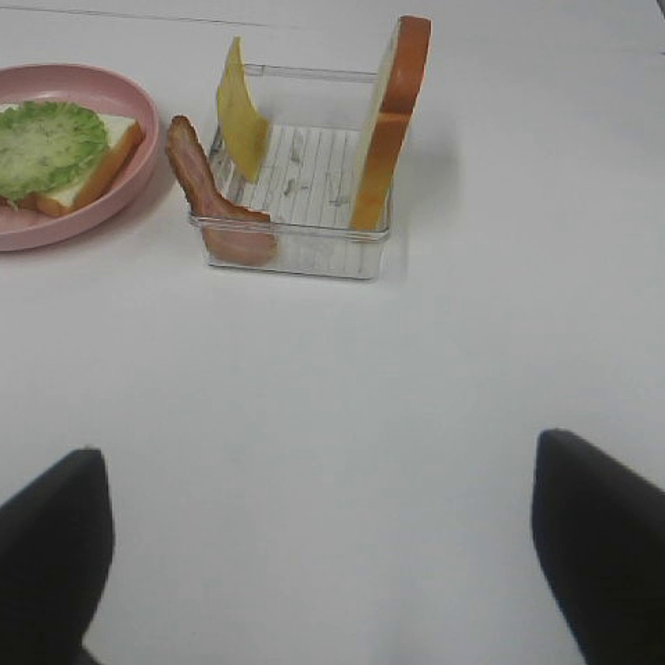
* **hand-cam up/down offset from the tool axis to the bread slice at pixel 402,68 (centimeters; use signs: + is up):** 5.8
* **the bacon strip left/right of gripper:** left
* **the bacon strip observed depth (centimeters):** 46.3
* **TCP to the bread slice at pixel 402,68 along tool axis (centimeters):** 32.4
